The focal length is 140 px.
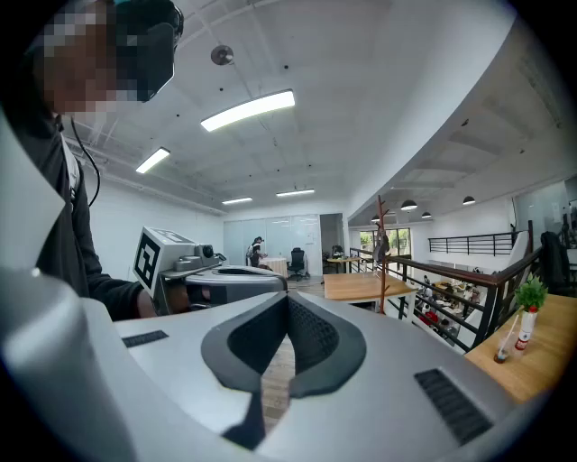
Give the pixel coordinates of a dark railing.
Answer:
(451, 271)

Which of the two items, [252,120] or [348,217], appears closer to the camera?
[252,120]

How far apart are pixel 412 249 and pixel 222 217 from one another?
35.736ft

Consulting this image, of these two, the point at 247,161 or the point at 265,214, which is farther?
the point at 265,214

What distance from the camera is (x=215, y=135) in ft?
8.134

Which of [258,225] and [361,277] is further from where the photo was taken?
[258,225]

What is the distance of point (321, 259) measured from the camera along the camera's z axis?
191.94 inches

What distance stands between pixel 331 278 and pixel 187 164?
184.54 inches

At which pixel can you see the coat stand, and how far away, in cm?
[383,259], 103.0 cm

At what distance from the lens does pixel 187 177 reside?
384.4 cm

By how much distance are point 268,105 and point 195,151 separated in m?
2.803

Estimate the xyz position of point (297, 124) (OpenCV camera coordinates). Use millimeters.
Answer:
(150, -2160, 2426)

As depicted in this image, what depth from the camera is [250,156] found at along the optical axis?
3430 mm

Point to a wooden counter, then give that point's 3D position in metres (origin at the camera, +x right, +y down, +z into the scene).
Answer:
(361, 287), at (0.828, 0.686, 1.414)

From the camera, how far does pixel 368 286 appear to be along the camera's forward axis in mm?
1418

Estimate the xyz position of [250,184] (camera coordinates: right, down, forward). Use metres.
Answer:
(-1.452, -1.609, 4.773)

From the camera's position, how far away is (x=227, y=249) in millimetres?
5565

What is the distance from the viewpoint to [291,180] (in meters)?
4.823

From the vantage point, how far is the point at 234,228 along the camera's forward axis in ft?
18.412

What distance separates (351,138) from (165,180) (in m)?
5.265
